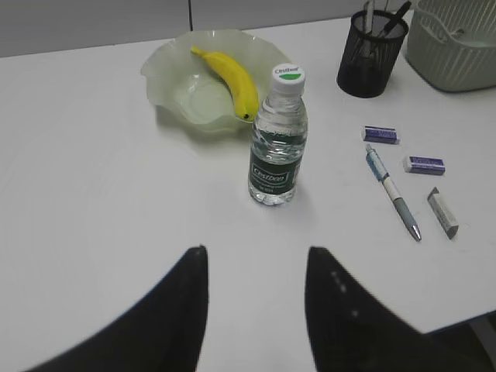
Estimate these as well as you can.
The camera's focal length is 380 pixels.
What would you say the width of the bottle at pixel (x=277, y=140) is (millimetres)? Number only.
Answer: 56
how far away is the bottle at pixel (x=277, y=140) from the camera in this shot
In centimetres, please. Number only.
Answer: 37.5
